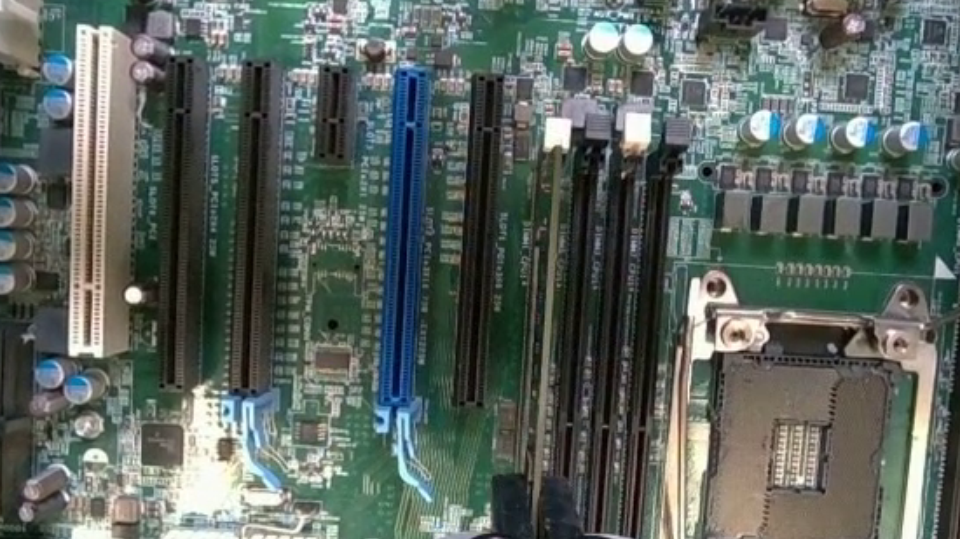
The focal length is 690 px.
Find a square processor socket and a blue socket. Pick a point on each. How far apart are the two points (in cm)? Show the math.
Square processor socket: pixel (809, 443), depth ≈ 19.6 cm
Blue socket: pixel (409, 241), depth ≈ 18.2 cm
Difference in the image plane ≈ 12.7 cm
Depth difference = 19.6 - 18.2 = 1.4 cm
Straight-line distance = sqrt(difference in the image plane^2 + depth difference^2) = sqrt(12.7^2 + 1.4^2) = 12.8 cm
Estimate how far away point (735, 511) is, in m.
0.197
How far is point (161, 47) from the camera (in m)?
0.180
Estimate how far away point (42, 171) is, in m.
0.184
